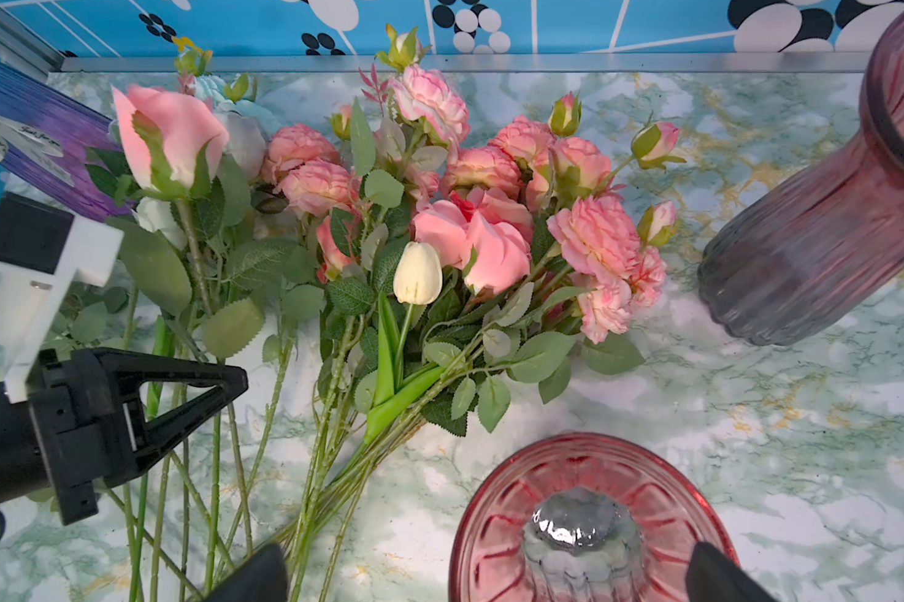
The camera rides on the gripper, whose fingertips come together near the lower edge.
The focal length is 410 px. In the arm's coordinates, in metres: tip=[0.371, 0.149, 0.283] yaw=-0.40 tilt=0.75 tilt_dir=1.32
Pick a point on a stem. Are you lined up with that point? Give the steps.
Stem: pixel (184, 206)
Where the gripper would land, going straight down: (498, 525)
Gap right in the image: about -0.217 m
Gap up in the image: about 0.173 m
Image right, in the arm's axes = (cos(yaw), sin(yaw)) = (cos(-0.40), sin(-0.40)) = (0.921, -0.389)
Image up, in the arm's axes = (-sin(yaw), cos(yaw)) = (0.389, 0.921)
Move = gap right * image right + gap up * image up = -0.217 * (0.921, -0.389) + 0.173 * (0.389, 0.921) = (-0.133, 0.244) m
New position = tip + move = (0.371, 0.149) + (-0.133, 0.244) = (0.238, 0.393) m
Distance to move = sqrt((-0.133)^2 + 0.244^2) = 0.278 m
Lined up (within 0.02 m)? 0.278 >= 0.02, so no
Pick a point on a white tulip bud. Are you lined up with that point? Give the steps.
White tulip bud: pixel (417, 272)
Where the gripper would land, going straight down: (498, 525)
Gap right in the image: about -0.066 m
Gap up in the image: about 0.143 m
Image right, in the arm's axes = (cos(yaw), sin(yaw)) = (cos(-0.40), sin(-0.40)) = (0.921, -0.389)
Image up, in the arm's axes = (-sin(yaw), cos(yaw)) = (0.389, 0.921)
Move = gap right * image right + gap up * image up = -0.066 * (0.921, -0.389) + 0.143 * (0.389, 0.921) = (-0.005, 0.157) m
New position = tip + move = (0.371, 0.149) + (-0.005, 0.157) = (0.366, 0.306) m
Distance to move = sqrt((-0.005)^2 + 0.157^2) = 0.157 m
Lined up (within 0.02 m)? 0.157 >= 0.02, so no
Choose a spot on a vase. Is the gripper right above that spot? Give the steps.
Vase: pixel (806, 280)
Where the gripper would land, going straight down: (498, 525)
Gap right in the image: about 0.185 m
Gap up in the image: about 0.123 m
Image right, in the arm's axes = (cos(yaw), sin(yaw)) = (cos(-0.40), sin(-0.40)) = (0.921, -0.389)
Image up, in the arm's axes = (-sin(yaw), cos(yaw)) = (0.389, 0.921)
Move = gap right * image right + gap up * image up = 0.185 * (0.921, -0.389) + 0.123 * (0.389, 0.921) = (0.218, 0.041) m
New position = tip + move = (0.371, 0.149) + (0.218, 0.041) = (0.589, 0.190) m
Distance to move = sqrt(0.218^2 + 0.041^2) = 0.222 m
Lined up (within 0.02 m)? 0.222 >= 0.02, so no
